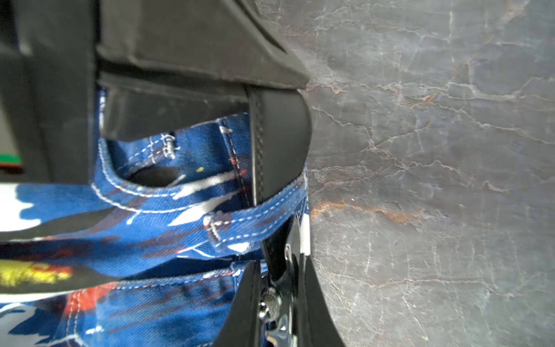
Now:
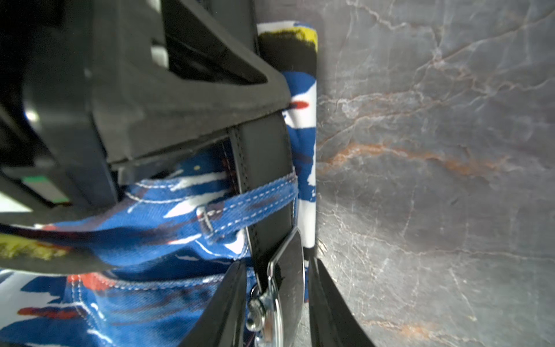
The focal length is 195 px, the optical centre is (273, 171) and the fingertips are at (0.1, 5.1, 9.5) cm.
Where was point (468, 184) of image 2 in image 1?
[403, 229]
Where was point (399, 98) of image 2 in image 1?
[351, 170]
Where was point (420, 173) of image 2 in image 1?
[372, 222]
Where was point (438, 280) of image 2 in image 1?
[396, 307]
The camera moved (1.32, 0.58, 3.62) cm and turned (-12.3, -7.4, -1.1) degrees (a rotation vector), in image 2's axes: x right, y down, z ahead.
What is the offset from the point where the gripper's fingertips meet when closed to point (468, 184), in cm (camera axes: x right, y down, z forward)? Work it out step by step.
Same point in image 1: (403, 229)
Lens distortion: small
Without the rotation = (403, 229) rotated by (12.3, 7.4, 1.1) degrees = (435, 192)
Disparity in x = 435 − 468 = -33 px
Pixels from centre = 435 − 273 = 162 px
Depth = (focal length × move right − pixels from centre × move ahead) / disparity = (195 × 1.32 − 162 × 3.62) / (-33) = (257.4 − 586.44) / (-33) = -329.04 / (-33) = 10.0 cm
Right of the camera = (x − centre x) × depth / focal length = (468 − 273) × 10.0 / 195 = 10.0 cm
Down from the camera = (y − centre y) × depth / focal length = (184 − 171) × 10.0 / 195 = 0.7 cm
From the fingertips = (right, down, depth) − fingertips = (10.0, 0.7, 10.0) − (0.1, 5.1, 9.5) = (9.9, -4.4, 0.5) cm
Between the fingers? no
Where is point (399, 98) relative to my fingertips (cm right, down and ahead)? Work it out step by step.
Same point in image 1: (351, 170)
Lens distortion: small, but non-square pixels can throw off triangulation
Depth ≈ 10.9 cm
Right of the camera ≈ 7.0 cm
Down from the camera ≈ -3.8 cm
From the fingertips = (right, down, depth) − fingertips = (7.0, -3.8, 10.9) − (0.1, 5.1, 9.5) = (6.9, -8.9, 1.4) cm
Between the fingers? no
